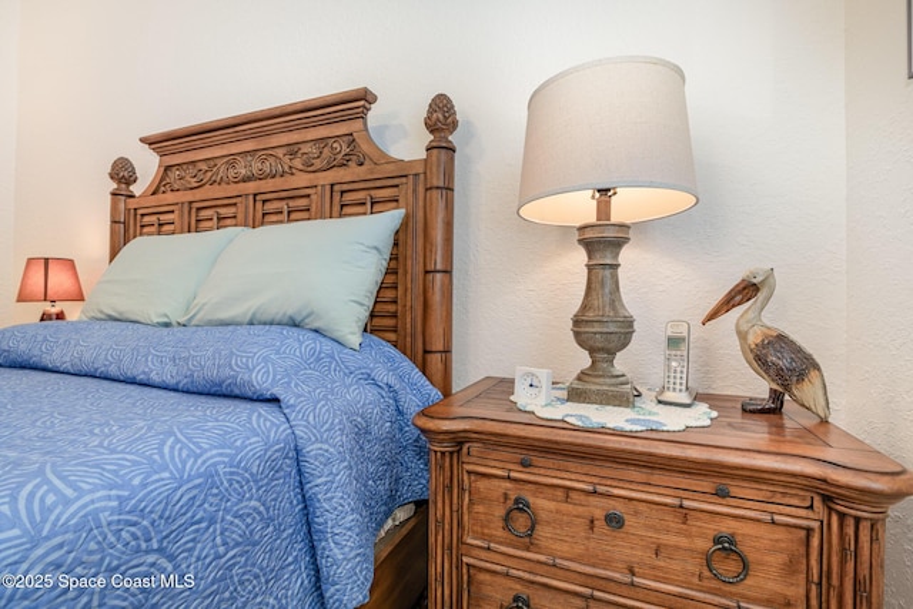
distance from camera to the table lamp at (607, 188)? Roughly 97.4 cm from the viewpoint.
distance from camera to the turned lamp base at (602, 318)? Roughly 106.6 cm from the viewpoint.
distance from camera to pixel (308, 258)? Roughly 133.2 cm from the viewpoint.
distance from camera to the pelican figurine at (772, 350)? Roughly 97.3 cm from the viewpoint.
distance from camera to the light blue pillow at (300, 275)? Roughly 129.6 cm from the viewpoint.
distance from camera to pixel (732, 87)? Roughly 124.3 cm from the viewpoint.
